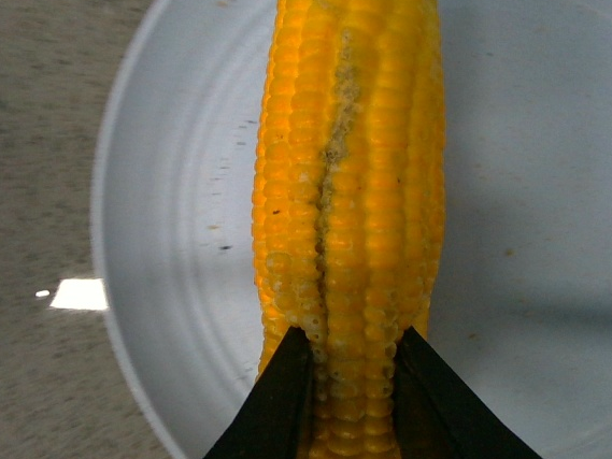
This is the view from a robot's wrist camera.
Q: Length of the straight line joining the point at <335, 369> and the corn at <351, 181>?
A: 4 cm
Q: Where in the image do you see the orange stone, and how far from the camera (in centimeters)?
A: no orange stone in view
